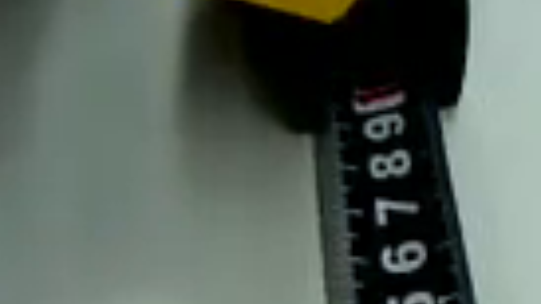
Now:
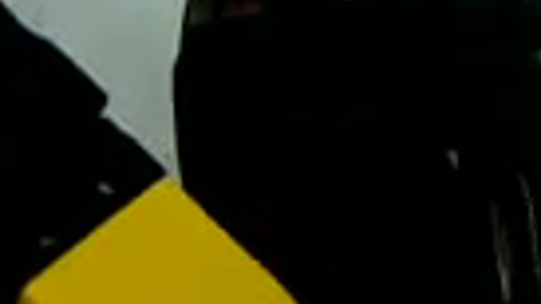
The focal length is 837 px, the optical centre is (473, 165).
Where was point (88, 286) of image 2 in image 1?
out of view
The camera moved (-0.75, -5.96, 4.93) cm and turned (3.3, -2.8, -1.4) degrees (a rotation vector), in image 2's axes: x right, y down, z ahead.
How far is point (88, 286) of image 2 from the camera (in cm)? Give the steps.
Same point in image 1: out of view, so can't triangulate
Depth by eye ≈ 6.6 cm
